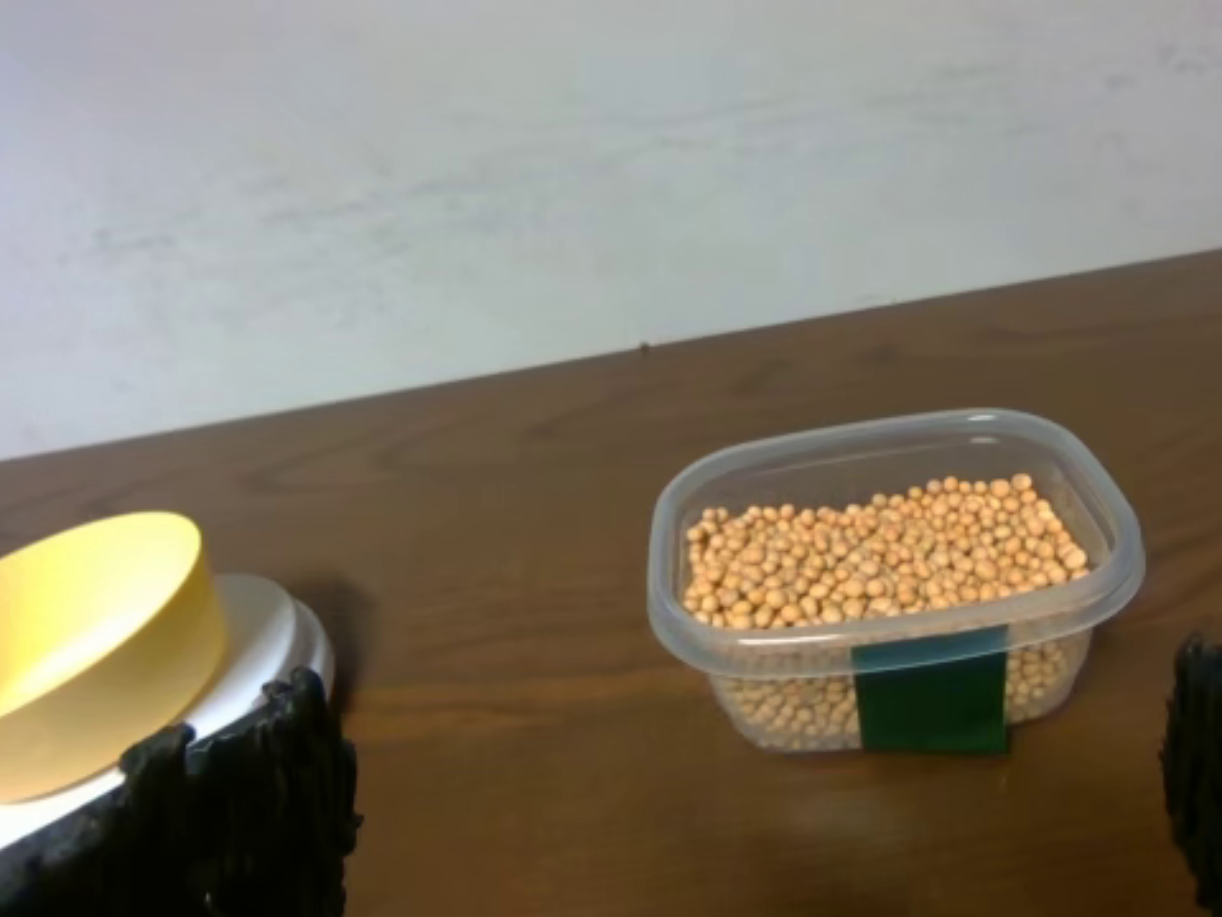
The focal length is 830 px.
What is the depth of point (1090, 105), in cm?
55.1
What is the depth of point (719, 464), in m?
0.327
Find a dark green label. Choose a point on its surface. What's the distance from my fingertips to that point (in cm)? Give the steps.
Where the fingertips would meet: at (732, 757), depth ≈ 9.5 cm
Dark green label: at (927, 704), depth ≈ 26.1 cm
Forward = object depth − fingertip depth = 26.1 − 9.5 = 16.6 cm
Right of the fingertips ≈ 6.1 cm
Down from the fingertips ≈ 4.4 cm
Total distance = √(forward² + right² + down²) = √(16.6² + 6.1² + 4.4²) = 18.2 cm
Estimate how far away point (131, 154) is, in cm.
53.7
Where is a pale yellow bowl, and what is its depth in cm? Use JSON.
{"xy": [72, 632], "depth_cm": 33.8}
